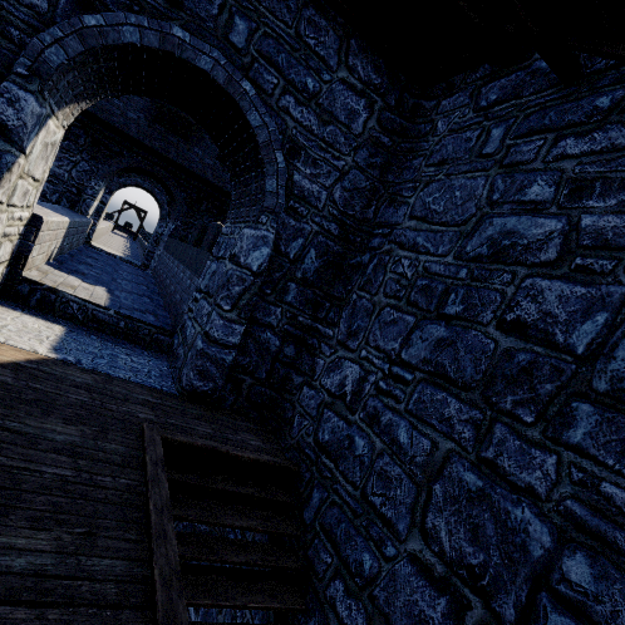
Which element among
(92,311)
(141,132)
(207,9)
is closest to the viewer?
(207,9)

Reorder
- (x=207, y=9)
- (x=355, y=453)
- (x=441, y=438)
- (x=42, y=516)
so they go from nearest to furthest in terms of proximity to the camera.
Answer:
(x=42, y=516), (x=441, y=438), (x=355, y=453), (x=207, y=9)

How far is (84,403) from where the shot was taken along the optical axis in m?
4.35

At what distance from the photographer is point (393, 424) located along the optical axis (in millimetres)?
4290

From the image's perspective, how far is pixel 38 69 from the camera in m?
4.58

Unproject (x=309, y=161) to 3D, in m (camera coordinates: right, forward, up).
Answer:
(-0.05, 6.10, 2.20)

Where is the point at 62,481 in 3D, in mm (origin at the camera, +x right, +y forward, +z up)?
(-1923, 2979, -1304)

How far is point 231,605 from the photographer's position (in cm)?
355

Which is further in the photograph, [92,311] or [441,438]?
[92,311]

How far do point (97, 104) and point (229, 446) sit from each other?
14.5 meters

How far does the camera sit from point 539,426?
9.99 ft

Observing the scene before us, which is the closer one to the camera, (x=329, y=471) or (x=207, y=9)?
(x=329, y=471)

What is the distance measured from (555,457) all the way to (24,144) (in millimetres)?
6210

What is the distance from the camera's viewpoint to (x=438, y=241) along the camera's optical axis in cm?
492

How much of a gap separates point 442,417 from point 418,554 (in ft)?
4.04

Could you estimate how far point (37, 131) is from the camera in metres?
5.03

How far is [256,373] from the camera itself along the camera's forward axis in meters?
6.41

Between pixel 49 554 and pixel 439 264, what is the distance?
14.4 ft

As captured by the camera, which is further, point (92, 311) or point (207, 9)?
point (92, 311)

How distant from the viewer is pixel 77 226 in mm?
11261

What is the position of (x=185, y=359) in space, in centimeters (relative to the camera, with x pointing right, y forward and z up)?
(-201, 628, -76)

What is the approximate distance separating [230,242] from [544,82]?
15.2 ft

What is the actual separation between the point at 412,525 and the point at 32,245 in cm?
692
